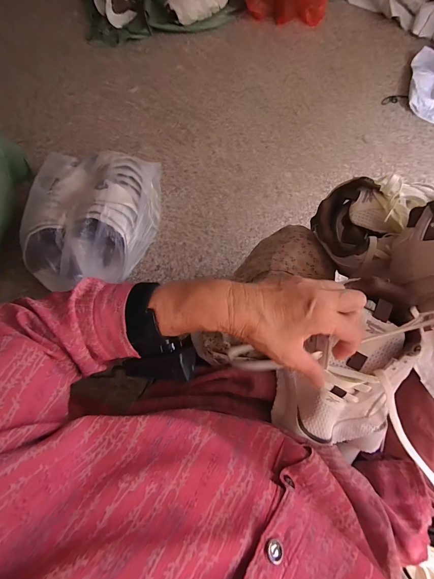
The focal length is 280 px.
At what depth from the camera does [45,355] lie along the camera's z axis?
0.775ft

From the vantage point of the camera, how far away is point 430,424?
1.156ft

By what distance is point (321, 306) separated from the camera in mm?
243

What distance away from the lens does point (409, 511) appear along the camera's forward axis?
0.325 meters

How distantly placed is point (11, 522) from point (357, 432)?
0.326 metres

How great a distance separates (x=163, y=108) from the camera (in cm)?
110.6

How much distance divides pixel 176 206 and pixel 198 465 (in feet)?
2.844

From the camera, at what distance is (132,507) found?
191 mm

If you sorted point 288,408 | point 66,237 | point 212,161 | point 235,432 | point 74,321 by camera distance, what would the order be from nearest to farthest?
point 74,321 < point 235,432 < point 288,408 < point 66,237 < point 212,161

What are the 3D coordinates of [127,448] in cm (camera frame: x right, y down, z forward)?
(-7.0, 12.5, 22.2)

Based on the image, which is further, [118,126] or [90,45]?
[90,45]

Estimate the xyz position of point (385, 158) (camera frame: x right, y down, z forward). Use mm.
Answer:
(617, -476, 1029)

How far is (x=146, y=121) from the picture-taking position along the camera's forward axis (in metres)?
1.080

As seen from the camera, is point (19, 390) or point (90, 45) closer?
point (19, 390)

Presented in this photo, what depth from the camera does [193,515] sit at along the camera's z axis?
7.67 inches

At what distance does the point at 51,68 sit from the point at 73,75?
4.00 inches

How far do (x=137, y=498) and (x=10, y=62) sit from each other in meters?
1.613

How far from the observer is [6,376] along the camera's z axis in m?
0.208

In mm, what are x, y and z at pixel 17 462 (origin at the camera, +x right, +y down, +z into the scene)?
(-118, 102, 167)

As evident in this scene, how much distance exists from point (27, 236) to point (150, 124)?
648mm

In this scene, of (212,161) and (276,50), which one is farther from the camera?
(276,50)

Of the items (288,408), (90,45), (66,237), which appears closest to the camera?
(288,408)

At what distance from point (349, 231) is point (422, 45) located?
144.7cm
